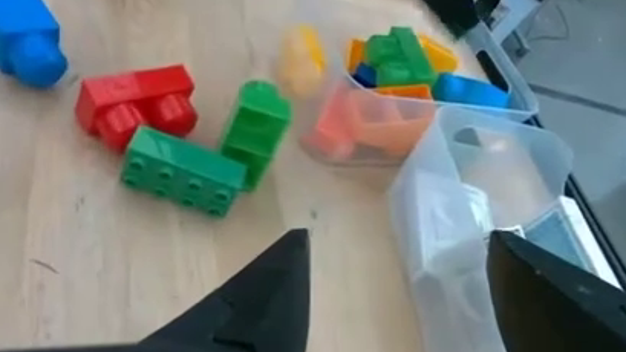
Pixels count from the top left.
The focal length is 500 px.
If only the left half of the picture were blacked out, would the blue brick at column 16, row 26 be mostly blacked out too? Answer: Yes.
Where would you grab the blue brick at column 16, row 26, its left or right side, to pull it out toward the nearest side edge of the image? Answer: Left.
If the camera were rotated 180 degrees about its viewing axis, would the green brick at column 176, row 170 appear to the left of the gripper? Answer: No.
